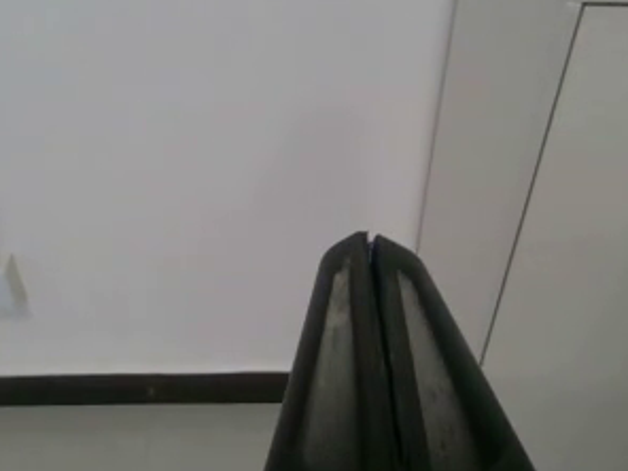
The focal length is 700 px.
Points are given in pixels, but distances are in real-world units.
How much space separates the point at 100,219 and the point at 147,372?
271 millimetres

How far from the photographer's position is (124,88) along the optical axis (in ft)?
2.287

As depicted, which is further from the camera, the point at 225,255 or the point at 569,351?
the point at 225,255

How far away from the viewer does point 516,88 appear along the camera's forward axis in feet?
1.601

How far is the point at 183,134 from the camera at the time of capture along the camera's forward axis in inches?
28.82

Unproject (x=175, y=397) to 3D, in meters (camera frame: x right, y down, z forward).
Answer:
(-0.202, 0.236, 0.993)

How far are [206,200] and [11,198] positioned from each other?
0.215 meters

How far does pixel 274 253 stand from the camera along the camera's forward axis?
841mm

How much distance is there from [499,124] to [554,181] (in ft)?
0.277

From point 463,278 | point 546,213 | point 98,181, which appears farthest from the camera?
point 98,181

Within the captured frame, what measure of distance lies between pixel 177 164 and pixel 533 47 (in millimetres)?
417

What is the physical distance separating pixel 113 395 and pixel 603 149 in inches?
30.37

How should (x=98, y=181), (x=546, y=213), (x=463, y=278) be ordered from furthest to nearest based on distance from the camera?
1. (x=98, y=181)
2. (x=463, y=278)
3. (x=546, y=213)

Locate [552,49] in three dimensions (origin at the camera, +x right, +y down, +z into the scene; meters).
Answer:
(0.142, -0.110, 0.423)

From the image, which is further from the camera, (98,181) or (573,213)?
(98,181)

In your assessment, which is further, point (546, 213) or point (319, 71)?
point (319, 71)

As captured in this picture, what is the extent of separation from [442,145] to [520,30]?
222 mm

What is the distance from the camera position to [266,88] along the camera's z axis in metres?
0.701

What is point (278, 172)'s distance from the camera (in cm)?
76.6

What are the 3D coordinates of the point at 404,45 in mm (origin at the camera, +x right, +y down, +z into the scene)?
(86, -180, 679)

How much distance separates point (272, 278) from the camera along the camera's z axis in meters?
0.867

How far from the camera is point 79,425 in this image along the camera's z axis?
976 millimetres

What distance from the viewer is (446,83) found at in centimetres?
67.2
